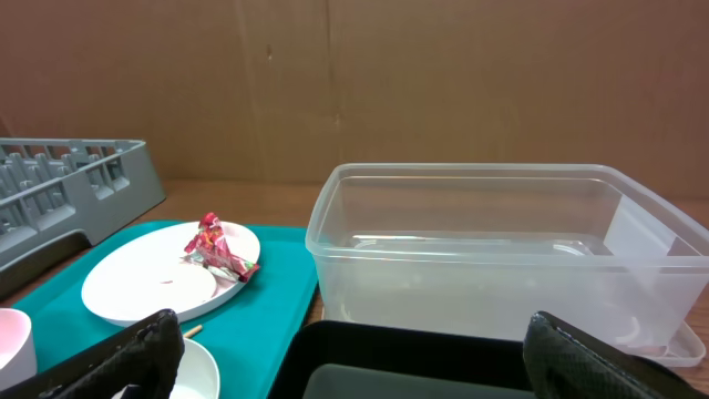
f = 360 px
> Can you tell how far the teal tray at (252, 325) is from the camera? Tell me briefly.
About 13.6 in.
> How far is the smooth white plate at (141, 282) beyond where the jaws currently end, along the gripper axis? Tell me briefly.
Around 10.0 in to go.
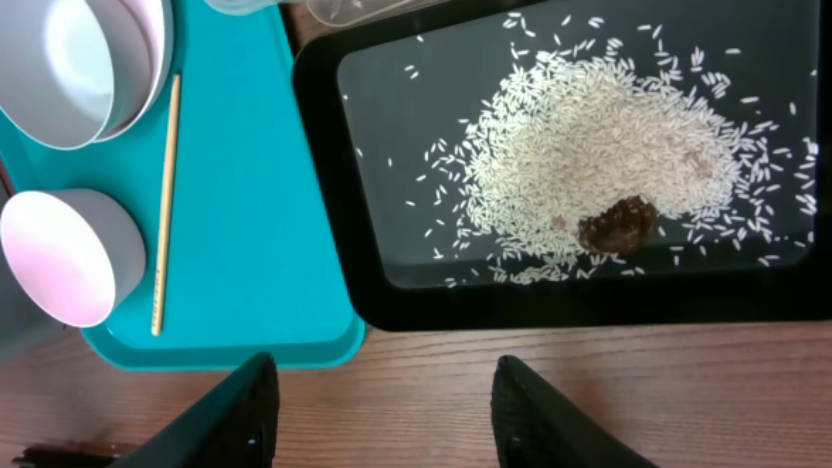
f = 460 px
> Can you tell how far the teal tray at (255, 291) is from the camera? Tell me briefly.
About 14.7 in.
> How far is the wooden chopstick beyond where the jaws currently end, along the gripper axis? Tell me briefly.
Around 10.4 in to go.
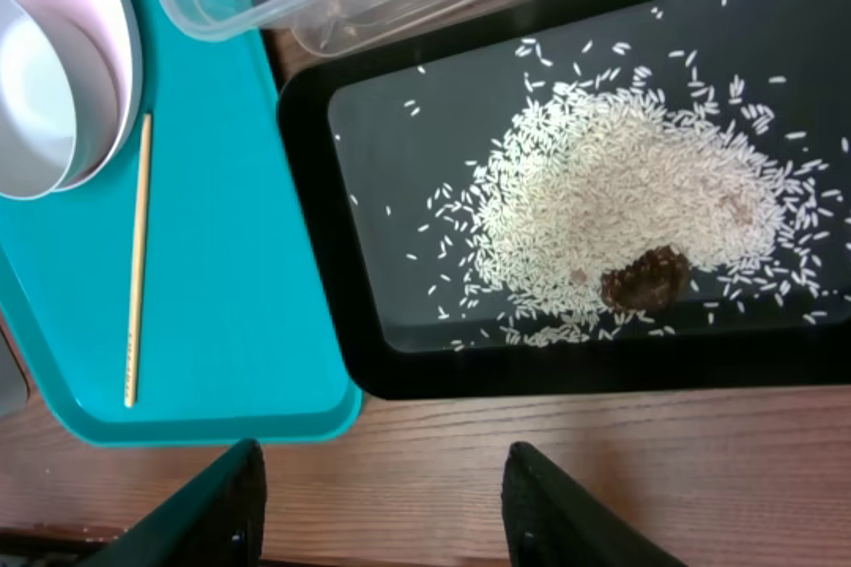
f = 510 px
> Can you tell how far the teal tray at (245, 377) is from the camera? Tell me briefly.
About 14.8 in.
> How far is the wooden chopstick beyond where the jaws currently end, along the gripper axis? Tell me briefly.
Around 10.3 in to go.
